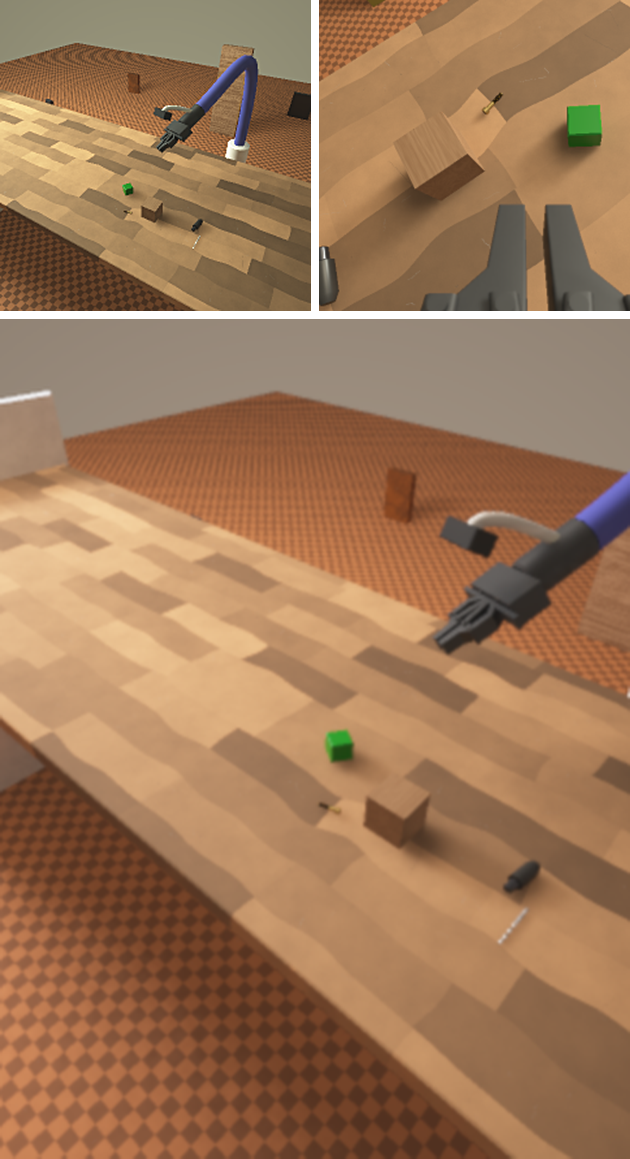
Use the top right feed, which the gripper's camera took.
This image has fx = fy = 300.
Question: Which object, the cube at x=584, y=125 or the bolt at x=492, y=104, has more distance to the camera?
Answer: I think the bolt.

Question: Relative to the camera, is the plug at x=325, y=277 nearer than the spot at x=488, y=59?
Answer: Yep

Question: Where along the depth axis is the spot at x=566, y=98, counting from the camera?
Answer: The depth is 28.3 cm.

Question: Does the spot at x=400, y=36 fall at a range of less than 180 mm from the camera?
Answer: Nope

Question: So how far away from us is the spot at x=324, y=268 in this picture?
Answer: Close to 28.7 cm.

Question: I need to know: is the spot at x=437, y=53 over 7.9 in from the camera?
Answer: Yep

